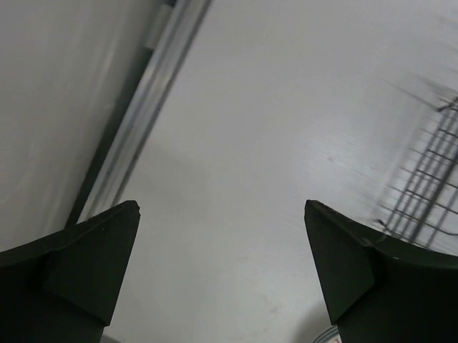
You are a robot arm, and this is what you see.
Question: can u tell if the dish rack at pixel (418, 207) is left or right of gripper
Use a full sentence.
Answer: For alignment with the dish rack at pixel (418, 207), the direction of travel is right.

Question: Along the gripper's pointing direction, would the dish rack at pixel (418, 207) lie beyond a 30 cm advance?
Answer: no

